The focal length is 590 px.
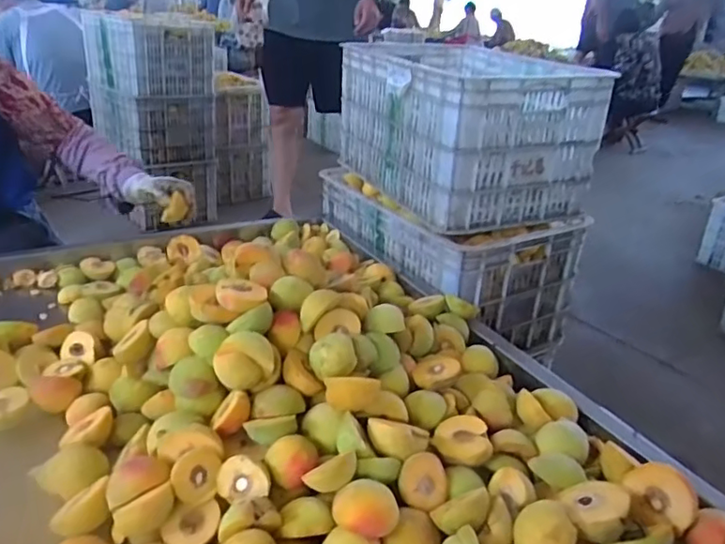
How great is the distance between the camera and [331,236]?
1.273m

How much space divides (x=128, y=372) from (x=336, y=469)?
1.199 feet

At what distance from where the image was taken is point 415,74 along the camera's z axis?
107.2 centimetres

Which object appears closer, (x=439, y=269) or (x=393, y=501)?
(x=393, y=501)

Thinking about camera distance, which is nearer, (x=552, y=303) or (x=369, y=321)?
(x=369, y=321)

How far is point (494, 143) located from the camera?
1.023 metres

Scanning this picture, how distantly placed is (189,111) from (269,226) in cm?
133.3

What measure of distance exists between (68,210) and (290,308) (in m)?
2.181

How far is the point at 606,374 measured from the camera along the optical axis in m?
1.651

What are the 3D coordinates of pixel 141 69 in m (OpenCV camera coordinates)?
(-0.845, -0.772, 2.242)

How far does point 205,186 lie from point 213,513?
2113mm

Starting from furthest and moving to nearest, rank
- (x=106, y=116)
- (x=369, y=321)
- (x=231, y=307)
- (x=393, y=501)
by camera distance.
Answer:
(x=106, y=116) → (x=369, y=321) → (x=231, y=307) → (x=393, y=501)

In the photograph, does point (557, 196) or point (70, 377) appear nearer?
point (70, 377)

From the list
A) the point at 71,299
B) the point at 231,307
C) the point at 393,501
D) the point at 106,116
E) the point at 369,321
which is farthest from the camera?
the point at 106,116

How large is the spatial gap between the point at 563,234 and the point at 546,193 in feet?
0.283

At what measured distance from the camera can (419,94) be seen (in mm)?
1075

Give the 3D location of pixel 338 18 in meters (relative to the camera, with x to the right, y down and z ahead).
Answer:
(-0.098, -1.024, 2.370)

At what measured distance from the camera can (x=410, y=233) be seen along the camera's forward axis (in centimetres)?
113.2

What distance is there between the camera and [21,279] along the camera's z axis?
1.062 metres

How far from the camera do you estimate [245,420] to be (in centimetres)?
66.0

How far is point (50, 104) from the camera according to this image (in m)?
1.231

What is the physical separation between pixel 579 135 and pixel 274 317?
0.707 m

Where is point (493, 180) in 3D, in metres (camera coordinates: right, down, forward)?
(0.237, -0.165, 1.061)
